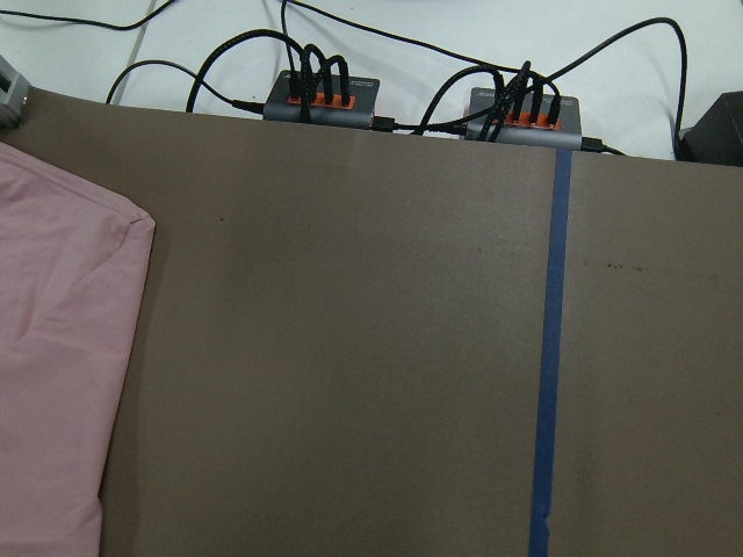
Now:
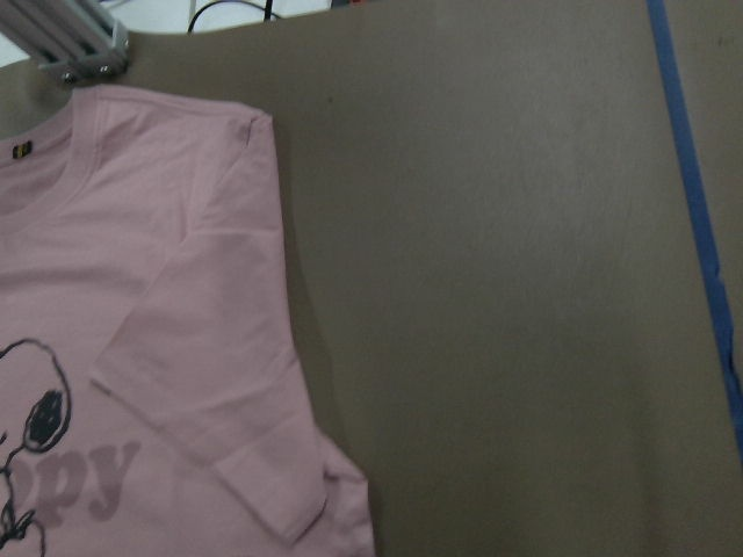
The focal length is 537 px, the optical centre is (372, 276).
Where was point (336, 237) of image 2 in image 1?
[184, 374]
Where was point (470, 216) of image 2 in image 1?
[326, 388]
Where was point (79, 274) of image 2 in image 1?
out of view
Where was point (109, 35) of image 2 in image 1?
[5, 89]
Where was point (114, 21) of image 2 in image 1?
[15, 74]
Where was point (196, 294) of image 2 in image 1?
[19, 401]
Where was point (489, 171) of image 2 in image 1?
[357, 343]
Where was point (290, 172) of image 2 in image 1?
[158, 288]
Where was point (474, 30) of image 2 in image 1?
[382, 187]
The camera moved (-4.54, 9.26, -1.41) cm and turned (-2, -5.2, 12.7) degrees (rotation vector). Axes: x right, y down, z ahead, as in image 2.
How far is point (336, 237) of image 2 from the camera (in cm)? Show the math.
In image 1: (184, 374)
Lens distortion: small
Corrected for the turn = (184, 374) rotated by (2, 5.2, -12.7) degrees = (261, 385)
Parallax in y = 385 - 237 = 148 px
Pixels from centre = 385 - 276 = 109 px
Depth = (focal length · move down - pixels from centre · move ahead) / parallax = (537 · 9.26 - 109 · (-1.41)) / 148 = (4972.62 - (-153.69)) / 148 = 5126.31 / 148 = 34.6 cm
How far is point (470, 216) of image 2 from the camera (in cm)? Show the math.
In image 1: (326, 388)
Lens distortion: small
Corrected for the turn = (326, 388) rotated by (2, 5.2, -12.7) degrees = (398, 370)
Parallax in y = 370 - 216 = 154 px
Pixels from centre = 370 - 276 = 94 px
Depth = (focal length · move down - pixels from centre · move ahead) / parallax = (537 · 9.26 - 94 · (-1.41)) / 154 = (4972.62 - (-132.54)) / 154 = 5105.16 / 154 = 33.2 cm
